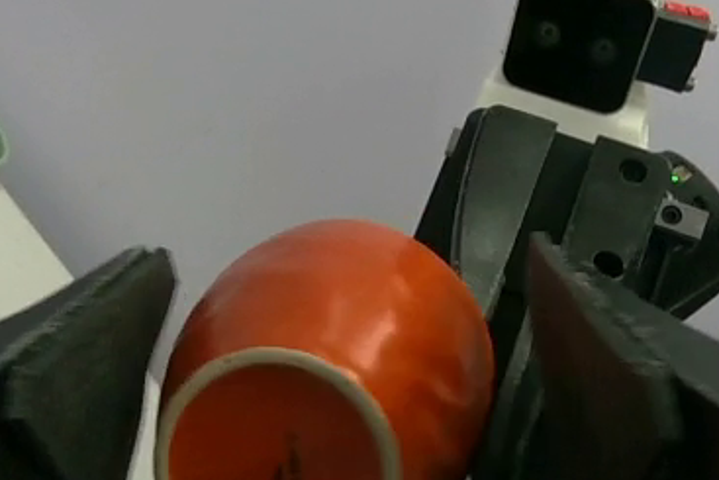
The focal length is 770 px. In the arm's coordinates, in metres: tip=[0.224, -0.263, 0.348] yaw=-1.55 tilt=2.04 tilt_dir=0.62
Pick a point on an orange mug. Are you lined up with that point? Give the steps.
Orange mug: at (330, 377)
Going straight down, the gripper lands at: (342, 304)
Offset right in the picture ≈ 0.000 m
Offset up in the picture ≈ -0.037 m
Picture right, in the arm's axes = (cos(yaw), sin(yaw)) = (cos(-1.55), sin(-1.55)) = (0.021, -1.000)
Picture up, in the arm's axes = (-sin(yaw), cos(yaw)) = (1.000, 0.021)
Move = offset right * picture right + offset up * picture up = 0.000 * (0.021, -1.000) + (-0.037) * (1.000, 0.021) = (-0.037, -0.001) m
Goal = tip + move = (0.224, -0.263) + (-0.037, -0.001) = (0.187, -0.264) m
Length of the move = sqrt((-0.037)^2 + (-0.001)^2) = 0.037 m
Lined up (within 0.02 m)? 0.037 >= 0.02, so no
